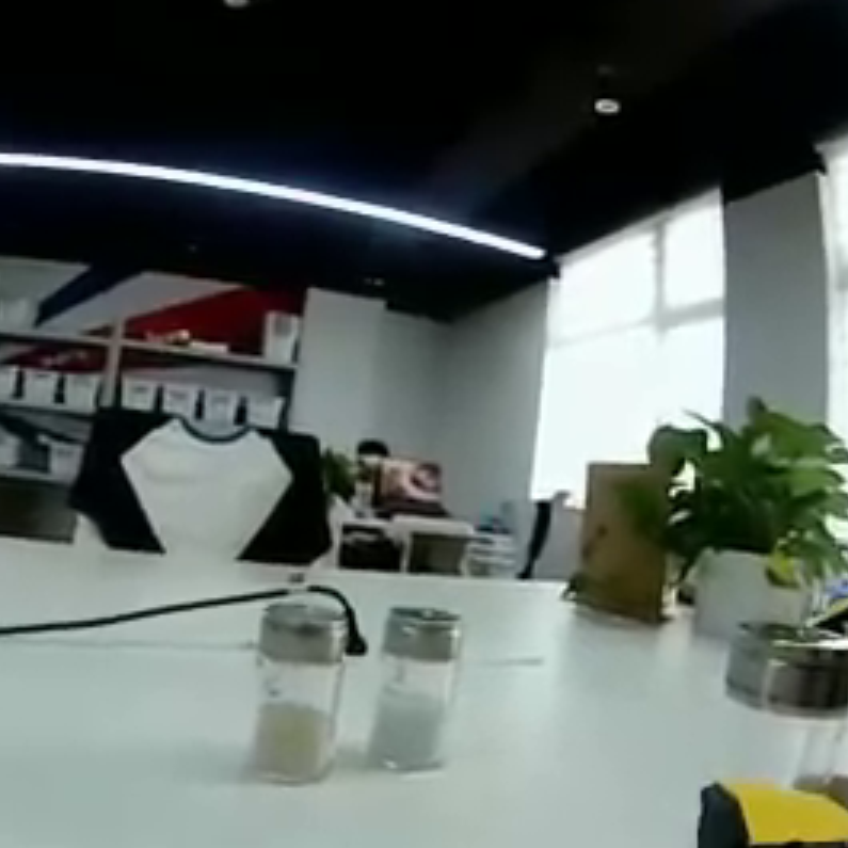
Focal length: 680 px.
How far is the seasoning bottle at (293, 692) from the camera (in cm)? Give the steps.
Real size: about 3.9 cm
Edge pixels: (262, 690), (338, 695)
Size in pixels = sqrt((338 - 262)^2 + (695 - 690)^2) = 76 px
Distance = focal length * real size / size in pixels = 680 * 3.9 / 76 = 34.9 cm
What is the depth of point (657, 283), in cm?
340.0
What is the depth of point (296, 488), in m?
1.273
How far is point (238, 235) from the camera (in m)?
4.976
